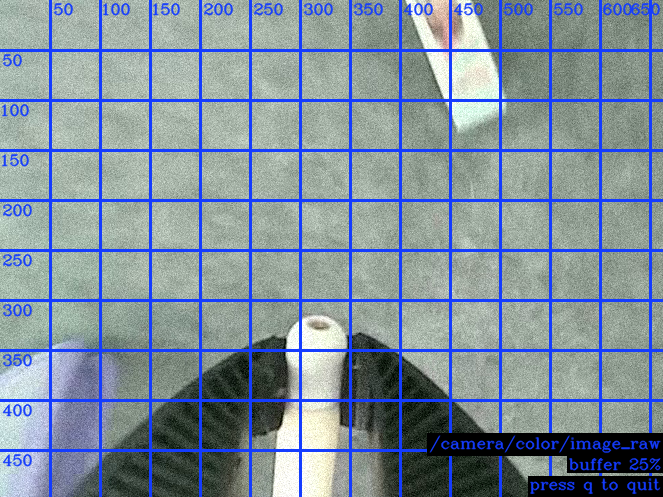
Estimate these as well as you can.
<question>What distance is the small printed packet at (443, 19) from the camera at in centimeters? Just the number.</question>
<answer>18.7</answer>
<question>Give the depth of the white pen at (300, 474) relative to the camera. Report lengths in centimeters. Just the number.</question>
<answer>13.3</answer>
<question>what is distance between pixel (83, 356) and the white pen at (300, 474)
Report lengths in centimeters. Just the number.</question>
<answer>14.8</answer>
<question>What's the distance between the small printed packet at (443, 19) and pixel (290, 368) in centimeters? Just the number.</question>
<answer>11.9</answer>
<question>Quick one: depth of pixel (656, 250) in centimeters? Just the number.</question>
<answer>20.3</answer>
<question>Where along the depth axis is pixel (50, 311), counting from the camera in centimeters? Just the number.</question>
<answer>24.7</answer>
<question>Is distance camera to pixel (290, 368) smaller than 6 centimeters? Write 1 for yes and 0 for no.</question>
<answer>0</answer>
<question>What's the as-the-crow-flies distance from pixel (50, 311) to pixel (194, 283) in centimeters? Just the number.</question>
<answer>6.3</answer>
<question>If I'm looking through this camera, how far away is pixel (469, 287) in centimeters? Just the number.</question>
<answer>21.7</answer>
